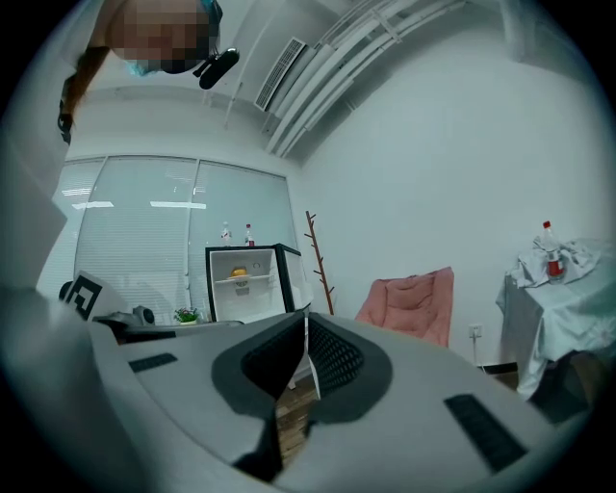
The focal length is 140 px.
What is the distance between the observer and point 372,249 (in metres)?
1.194

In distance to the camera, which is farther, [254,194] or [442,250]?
[254,194]

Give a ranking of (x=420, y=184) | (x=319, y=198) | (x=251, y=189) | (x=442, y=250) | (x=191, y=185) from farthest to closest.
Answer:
(x=319, y=198), (x=251, y=189), (x=191, y=185), (x=420, y=184), (x=442, y=250)

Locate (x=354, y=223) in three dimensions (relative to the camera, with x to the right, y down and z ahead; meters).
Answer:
(0.432, -0.180, 1.336)

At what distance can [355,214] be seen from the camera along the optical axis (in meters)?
1.326

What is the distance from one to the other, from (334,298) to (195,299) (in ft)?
4.344

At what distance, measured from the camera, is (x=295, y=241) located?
1.623 meters

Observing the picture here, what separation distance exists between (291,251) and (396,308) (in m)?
0.854

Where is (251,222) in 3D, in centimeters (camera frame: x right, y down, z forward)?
(-58.1, -20.1, 139.9)

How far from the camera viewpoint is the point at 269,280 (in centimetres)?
92.6

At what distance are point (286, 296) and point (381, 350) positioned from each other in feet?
2.634

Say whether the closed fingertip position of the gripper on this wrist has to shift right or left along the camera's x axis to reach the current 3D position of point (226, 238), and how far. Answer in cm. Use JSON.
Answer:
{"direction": "left", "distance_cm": 52.6}

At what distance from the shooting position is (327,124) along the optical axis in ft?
5.248

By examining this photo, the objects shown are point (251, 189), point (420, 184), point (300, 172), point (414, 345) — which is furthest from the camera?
point (300, 172)

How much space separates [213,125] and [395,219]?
7.744ft

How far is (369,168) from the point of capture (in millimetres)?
1188

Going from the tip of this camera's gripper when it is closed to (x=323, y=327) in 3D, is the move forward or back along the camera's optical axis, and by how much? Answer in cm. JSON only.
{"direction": "back", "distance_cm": 2.3}

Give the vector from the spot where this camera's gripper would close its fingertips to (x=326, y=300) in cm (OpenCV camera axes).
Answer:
(19.4, 56.8, 137.0)

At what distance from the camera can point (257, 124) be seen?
5.903 ft

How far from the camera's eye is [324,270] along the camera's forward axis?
5.462 feet

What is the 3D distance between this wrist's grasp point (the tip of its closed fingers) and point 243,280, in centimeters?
85.8

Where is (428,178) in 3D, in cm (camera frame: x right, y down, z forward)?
(83.7, -45.0, 79.5)

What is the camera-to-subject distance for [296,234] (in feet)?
5.441

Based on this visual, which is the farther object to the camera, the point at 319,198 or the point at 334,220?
the point at 319,198

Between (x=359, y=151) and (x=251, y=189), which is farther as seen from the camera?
(x=251, y=189)

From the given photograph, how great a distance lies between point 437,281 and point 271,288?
1030 mm

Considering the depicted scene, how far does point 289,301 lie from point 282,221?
101.7 cm
